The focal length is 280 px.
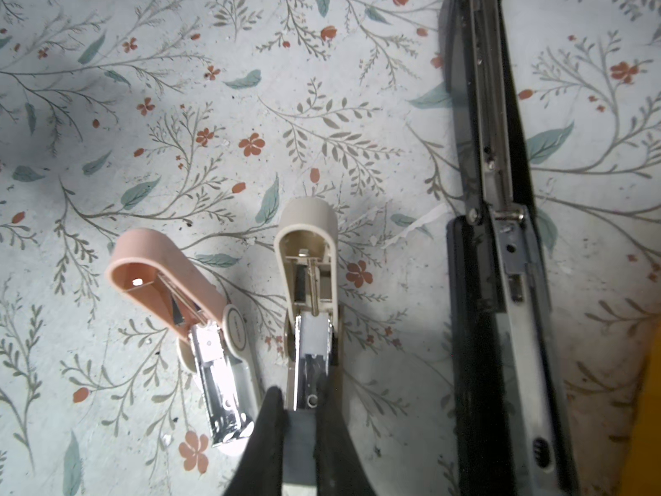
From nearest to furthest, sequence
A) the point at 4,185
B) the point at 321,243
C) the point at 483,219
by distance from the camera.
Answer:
1. the point at 321,243
2. the point at 483,219
3. the point at 4,185

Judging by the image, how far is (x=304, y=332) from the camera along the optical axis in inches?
4.93

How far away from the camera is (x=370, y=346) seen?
150 millimetres

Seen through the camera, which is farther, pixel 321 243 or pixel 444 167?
pixel 444 167

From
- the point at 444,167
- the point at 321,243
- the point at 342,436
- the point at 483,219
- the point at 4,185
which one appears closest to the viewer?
the point at 342,436

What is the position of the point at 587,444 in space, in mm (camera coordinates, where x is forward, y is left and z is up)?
(136, -109, -79)

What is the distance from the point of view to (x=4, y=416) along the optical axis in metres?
0.15

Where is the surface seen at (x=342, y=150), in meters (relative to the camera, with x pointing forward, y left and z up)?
(0.176, -0.006, 0.057)

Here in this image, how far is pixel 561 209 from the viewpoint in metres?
0.16

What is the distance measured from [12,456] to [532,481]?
25.9cm

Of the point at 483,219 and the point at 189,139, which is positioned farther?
the point at 189,139

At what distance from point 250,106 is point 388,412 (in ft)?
0.63

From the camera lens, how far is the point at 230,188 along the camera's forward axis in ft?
0.58

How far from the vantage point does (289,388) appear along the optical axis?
0.423 feet

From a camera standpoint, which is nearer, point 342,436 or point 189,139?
point 342,436

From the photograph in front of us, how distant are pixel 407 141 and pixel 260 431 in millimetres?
159

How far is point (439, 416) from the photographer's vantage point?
14.1 cm

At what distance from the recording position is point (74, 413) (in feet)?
0.49

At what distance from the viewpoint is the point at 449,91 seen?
0.18 meters

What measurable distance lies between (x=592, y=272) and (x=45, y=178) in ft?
1.13

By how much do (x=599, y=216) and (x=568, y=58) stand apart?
91 mm

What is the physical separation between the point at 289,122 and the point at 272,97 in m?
0.02

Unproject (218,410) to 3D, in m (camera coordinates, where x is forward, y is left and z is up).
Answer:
(0.133, 0.055, -0.073)
